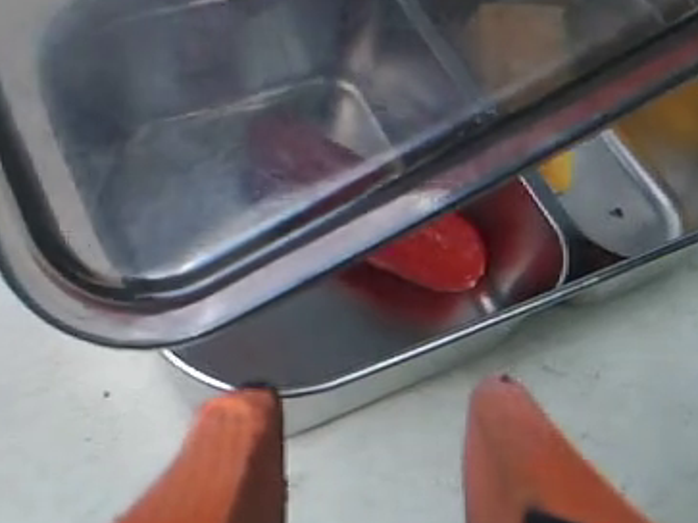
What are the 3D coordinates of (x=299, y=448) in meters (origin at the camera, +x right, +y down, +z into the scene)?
(-0.015, 0.056, 0.288)

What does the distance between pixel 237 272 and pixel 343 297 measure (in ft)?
0.366

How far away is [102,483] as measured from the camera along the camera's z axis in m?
0.273

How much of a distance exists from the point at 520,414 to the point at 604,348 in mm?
230

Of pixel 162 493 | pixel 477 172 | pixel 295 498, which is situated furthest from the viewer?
pixel 295 498

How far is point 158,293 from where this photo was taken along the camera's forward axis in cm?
20.6

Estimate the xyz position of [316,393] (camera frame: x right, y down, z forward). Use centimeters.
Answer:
(-0.9, 3.8, 27.6)

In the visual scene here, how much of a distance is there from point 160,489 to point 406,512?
8.02 inches

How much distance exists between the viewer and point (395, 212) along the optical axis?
207 millimetres

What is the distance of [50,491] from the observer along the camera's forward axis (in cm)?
27.0

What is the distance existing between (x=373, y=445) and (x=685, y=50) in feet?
0.489

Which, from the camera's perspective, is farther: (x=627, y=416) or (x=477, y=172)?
(x=627, y=416)

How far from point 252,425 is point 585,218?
0.266 metres

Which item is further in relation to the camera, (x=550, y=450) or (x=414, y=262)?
(x=414, y=262)

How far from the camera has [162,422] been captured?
285 mm

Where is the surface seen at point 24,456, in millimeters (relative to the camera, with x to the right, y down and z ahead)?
(-91, 54, 274)

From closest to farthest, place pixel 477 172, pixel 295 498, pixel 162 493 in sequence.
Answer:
1. pixel 162 493
2. pixel 477 172
3. pixel 295 498

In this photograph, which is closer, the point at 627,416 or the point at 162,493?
the point at 162,493

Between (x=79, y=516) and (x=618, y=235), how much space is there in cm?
20.5

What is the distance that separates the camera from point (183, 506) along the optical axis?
8.7cm

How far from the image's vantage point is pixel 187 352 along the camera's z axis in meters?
0.295

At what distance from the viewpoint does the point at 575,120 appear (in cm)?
20.7

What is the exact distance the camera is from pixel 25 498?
26.8cm
